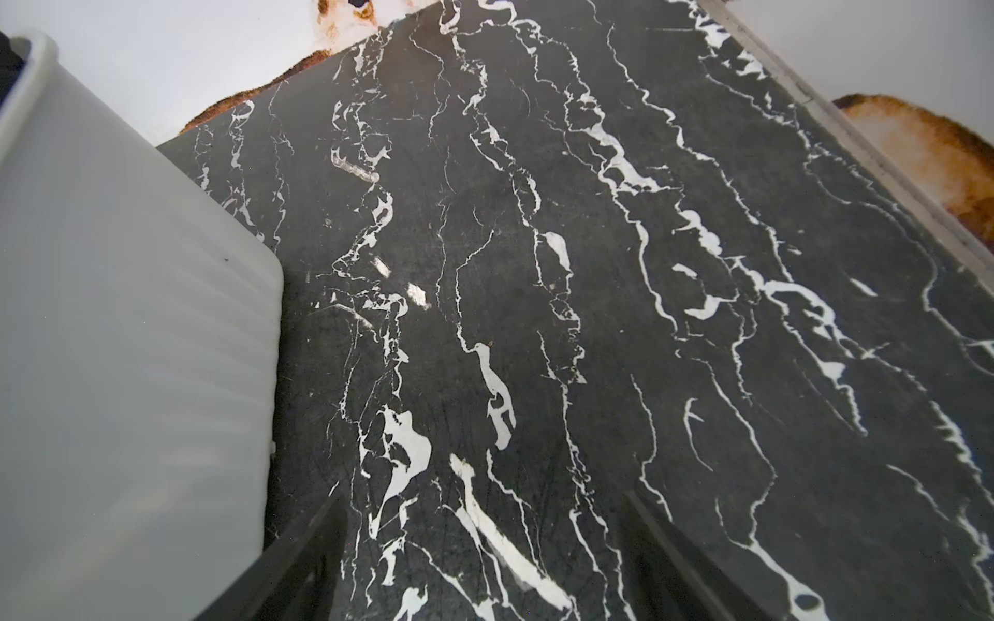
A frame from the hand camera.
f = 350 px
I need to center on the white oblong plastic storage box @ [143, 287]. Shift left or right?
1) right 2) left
2
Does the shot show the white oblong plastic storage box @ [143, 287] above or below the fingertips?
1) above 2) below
1
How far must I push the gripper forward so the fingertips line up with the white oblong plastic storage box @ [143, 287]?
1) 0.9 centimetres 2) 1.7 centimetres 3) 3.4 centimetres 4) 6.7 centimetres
4
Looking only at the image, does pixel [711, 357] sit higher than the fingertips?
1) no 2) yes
2
